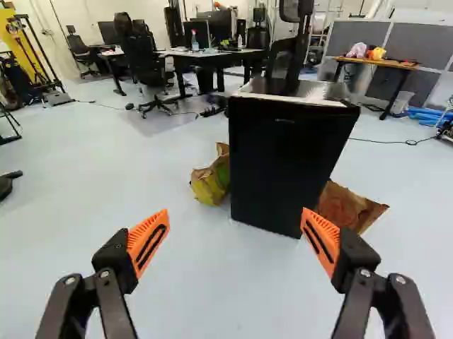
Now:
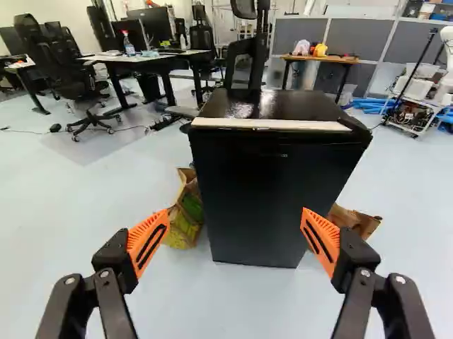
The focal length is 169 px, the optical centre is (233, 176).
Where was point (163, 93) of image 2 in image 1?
[215, 87]
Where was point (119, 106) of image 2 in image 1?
[178, 95]
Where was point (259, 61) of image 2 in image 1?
[297, 58]
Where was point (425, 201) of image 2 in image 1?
out of view
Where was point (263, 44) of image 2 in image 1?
[303, 44]
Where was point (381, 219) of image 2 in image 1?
[388, 207]
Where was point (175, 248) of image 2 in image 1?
[204, 204]
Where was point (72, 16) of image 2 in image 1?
[152, 15]
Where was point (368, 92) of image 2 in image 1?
[427, 102]
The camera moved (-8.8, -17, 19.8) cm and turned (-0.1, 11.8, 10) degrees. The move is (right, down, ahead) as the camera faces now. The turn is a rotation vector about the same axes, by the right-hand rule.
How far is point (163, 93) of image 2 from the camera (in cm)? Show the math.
Match in image 1: (215, 87)
Lens distortion: small
With the camera's turn undone = (215, 87) rotated by (0.1, -11.8, -10) degrees = (162, 90)
Parallax in y = 90 - 93 = -3 px, too small to triangulate
Estimated depth ≈ 357.2 cm
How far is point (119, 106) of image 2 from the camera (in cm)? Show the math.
Match in image 1: (178, 95)
Lens distortion: small
With the camera's turn undone = (178, 95) rotated by (0.1, -11.8, -10) degrees = (121, 101)
Parallax in y = 101 - 106 = -5 px, too small to triangulate
Estimated depth ≈ 303.4 cm
